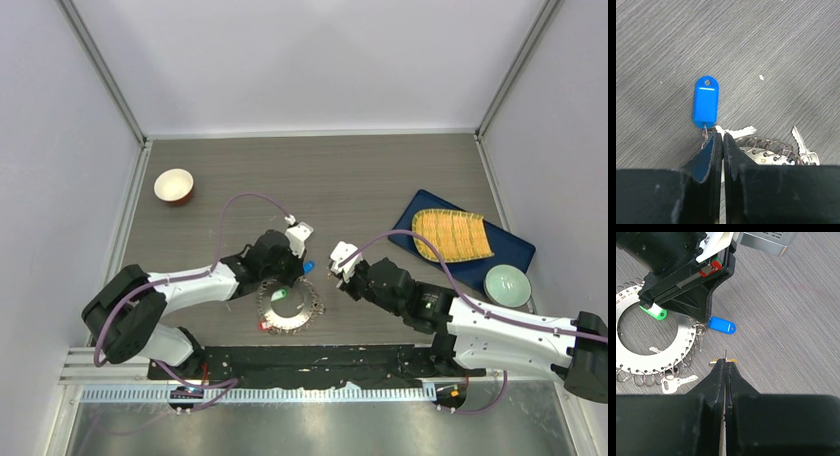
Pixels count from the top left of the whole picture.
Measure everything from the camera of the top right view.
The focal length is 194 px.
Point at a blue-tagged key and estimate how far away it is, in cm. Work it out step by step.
Location: (705, 100)
Edges: (704, 127), (707, 75)
Apparent size = sqrt((707 - 704)**2 + (127 - 75)**2) = 52 px
Physical size ~ 4.8 cm
Depth = focal length * physical size / apparent size = 194 * 4.8 / 52 = 17.9 cm
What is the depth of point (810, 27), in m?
0.199
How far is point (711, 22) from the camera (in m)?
0.181
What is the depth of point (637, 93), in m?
0.171
